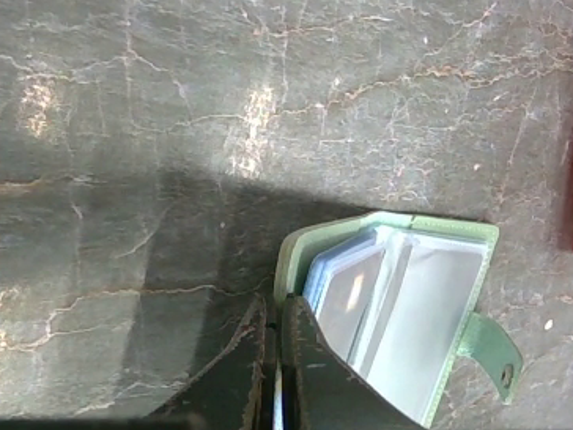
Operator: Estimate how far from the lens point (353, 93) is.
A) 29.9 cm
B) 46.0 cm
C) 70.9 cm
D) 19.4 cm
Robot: D
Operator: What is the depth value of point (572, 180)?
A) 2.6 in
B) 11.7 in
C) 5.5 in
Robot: B
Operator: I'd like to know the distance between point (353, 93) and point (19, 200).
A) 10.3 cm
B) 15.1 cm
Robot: A
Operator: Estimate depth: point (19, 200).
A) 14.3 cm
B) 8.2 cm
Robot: A
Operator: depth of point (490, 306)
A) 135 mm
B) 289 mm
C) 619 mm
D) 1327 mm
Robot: B
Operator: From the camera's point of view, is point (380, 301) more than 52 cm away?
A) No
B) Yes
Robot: A
